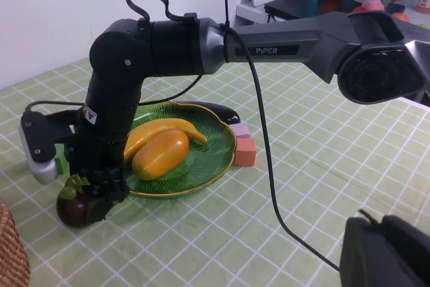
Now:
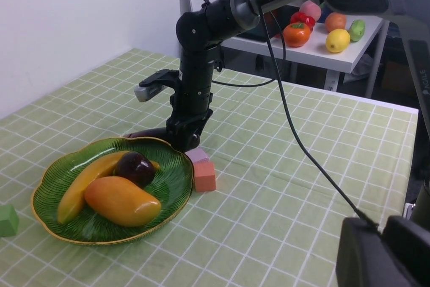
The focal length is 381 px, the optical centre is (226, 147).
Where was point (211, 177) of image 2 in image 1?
[252, 153]
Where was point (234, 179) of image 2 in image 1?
[273, 159]
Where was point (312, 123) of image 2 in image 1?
[359, 119]
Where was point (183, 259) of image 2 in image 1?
[215, 224]
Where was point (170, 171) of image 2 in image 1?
[213, 141]
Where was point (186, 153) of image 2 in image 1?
[231, 126]
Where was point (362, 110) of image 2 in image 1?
[412, 114]
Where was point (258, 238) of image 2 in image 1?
[289, 218]
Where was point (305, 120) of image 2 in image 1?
[352, 114]
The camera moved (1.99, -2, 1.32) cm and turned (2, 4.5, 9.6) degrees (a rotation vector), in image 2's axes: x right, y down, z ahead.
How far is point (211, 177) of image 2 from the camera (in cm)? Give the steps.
In image 1: (252, 153)
Lens distortion: small
Without the rotation = (252, 153) rotated by (-2, -4.5, -9.6) degrees = (224, 164)
Shift in x = 224 - 211 = 13 px
Pixels from centre = 224 - 226 = -2 px
Depth = (focal length * move right - pixels from centre * move ahead) / shift = (381 * 1.99 - (-2) * 1.32) / 13 = (758.19 - (-2.64)) / 13 = 760.83 / 13 = 58.5 cm
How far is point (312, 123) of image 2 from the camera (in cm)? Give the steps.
In image 1: (359, 119)
Lens distortion: small
Without the rotation = (359, 119) rotated by (-2, -4.5, -9.6) degrees = (321, 114)
Shift in x = 321 - 312 = 9 px, too small to triangulate
Depth ≈ 78.0 cm
